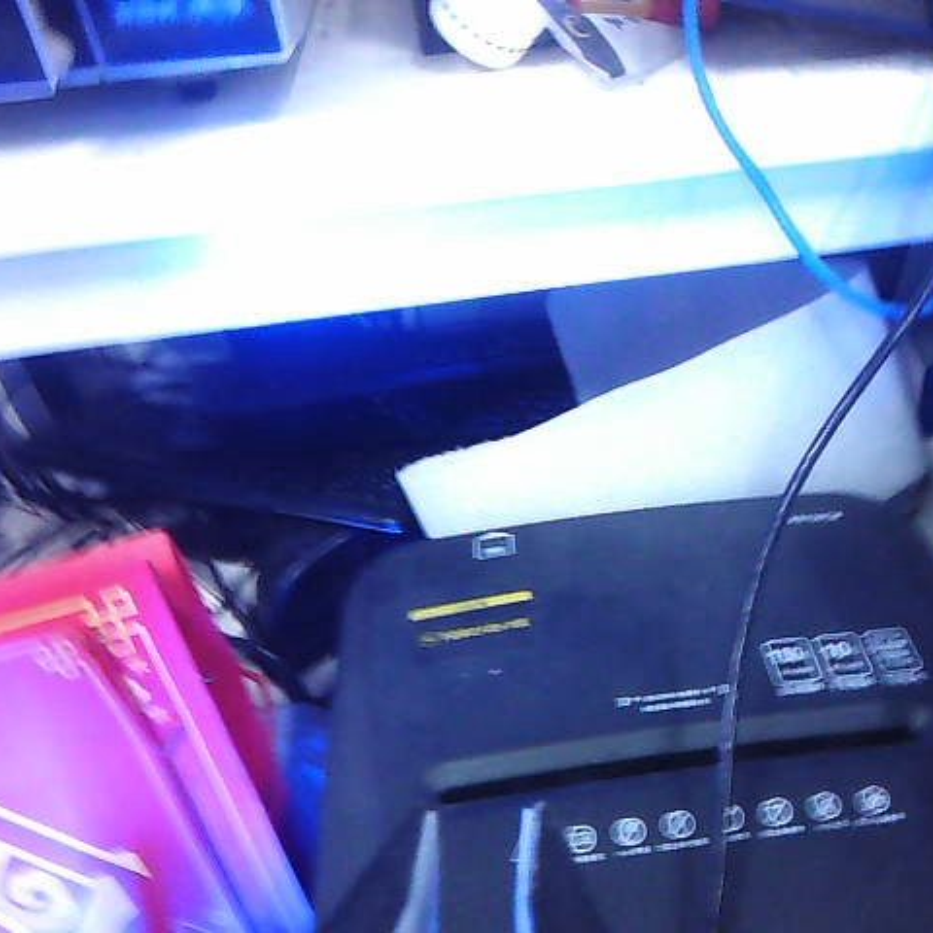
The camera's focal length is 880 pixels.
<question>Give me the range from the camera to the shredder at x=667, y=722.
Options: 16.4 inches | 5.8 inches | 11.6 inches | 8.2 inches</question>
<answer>16.4 inches</answer>
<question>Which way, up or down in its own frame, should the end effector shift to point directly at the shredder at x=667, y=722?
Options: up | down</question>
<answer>down</answer>
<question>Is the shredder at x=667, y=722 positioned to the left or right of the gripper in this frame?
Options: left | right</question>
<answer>right</answer>
